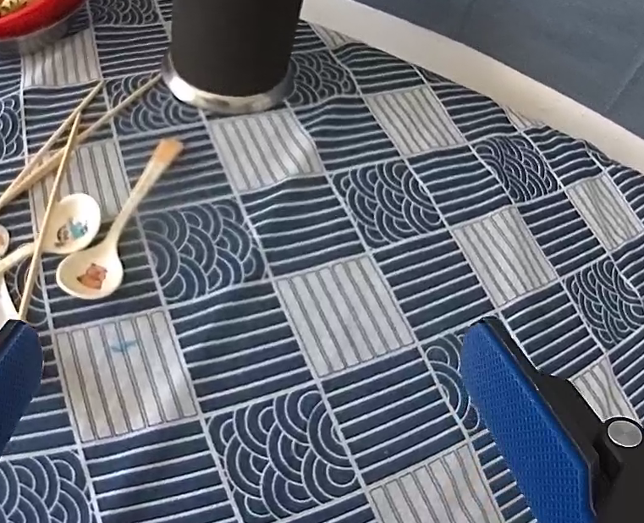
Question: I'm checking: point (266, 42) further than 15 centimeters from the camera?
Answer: yes

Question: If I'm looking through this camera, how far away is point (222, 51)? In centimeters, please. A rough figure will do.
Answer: Looking through the camera, point (222, 51) is about 37 centimeters away.

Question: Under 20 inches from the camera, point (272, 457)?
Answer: yes

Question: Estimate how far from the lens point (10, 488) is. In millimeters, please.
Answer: The distance between the lens and point (10, 488) is 238 millimeters.

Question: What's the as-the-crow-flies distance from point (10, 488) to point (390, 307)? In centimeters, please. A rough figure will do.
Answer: The Euclidean distance from point (10, 488) to point (390, 307) measures 27 centimeters.

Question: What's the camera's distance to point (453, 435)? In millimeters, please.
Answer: Point (453, 435) appears at a camera distance of 316 millimeters.

